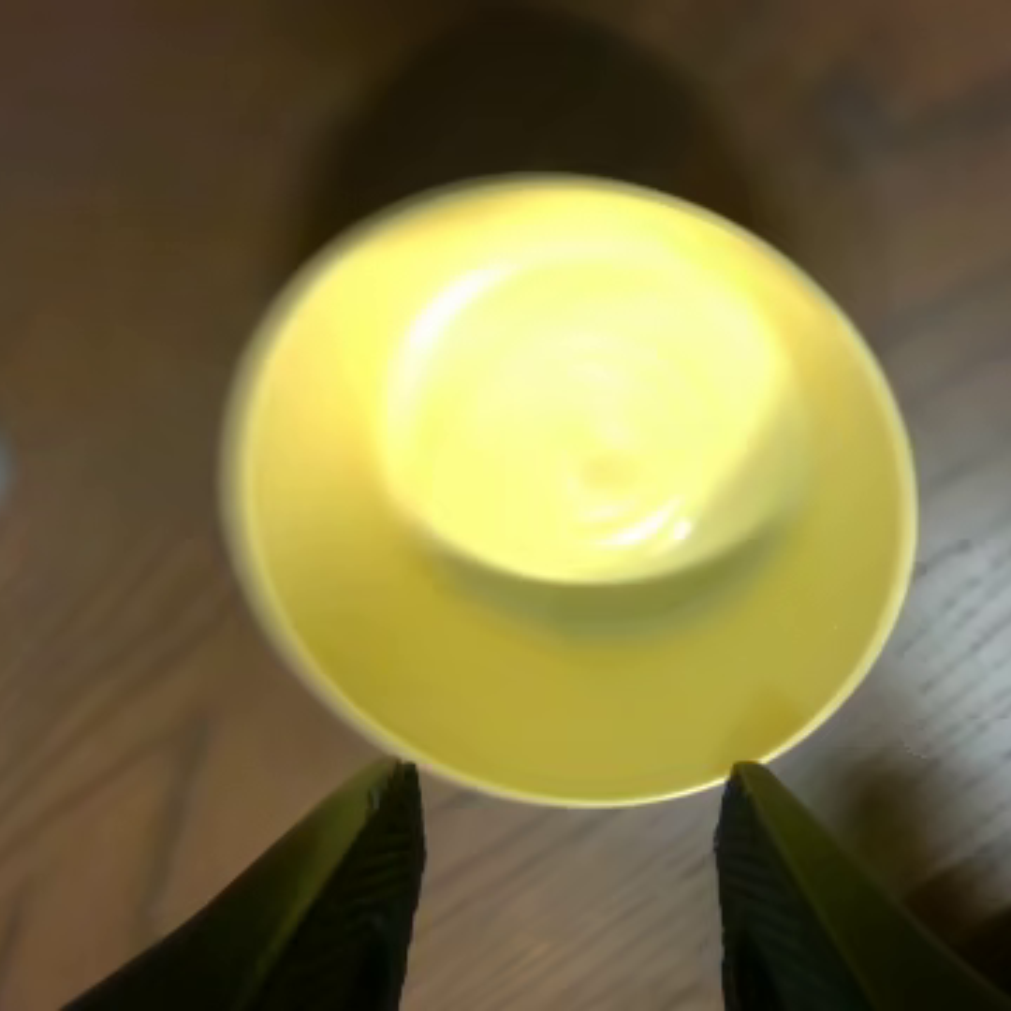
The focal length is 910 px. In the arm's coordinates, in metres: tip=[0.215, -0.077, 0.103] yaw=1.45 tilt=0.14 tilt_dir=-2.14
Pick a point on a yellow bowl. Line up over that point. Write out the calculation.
Yellow bowl: pixel (568, 478)
Where the gripper would land: (625, 475)
Gap right in the picture ≈ -0.013 m
Gap up in the picture ≈ -0.002 m
Picture right, in the arm's axes = (cos(yaw), sin(yaw)) = (cos(1.45), sin(1.45)) = (0.121, 0.993)
Picture up, in the arm's axes = (-sin(yaw), cos(yaw)) = (-0.993, 0.121)
Move = gap right · picture right + gap up · picture up = -0.013 · (0.121, 0.993) + (-0.002) · (-0.993, 0.121) = (0.000, -0.013) m
New position = tip + move = (0.215, -0.077) + (0.000, -0.013) = (0.215, -0.090) m
Length of the move = √(0.000² + (-0.013)²) = 0.013 m
Lined up before moving (within 0.02 m)? 0.013 < 0.02, so yes
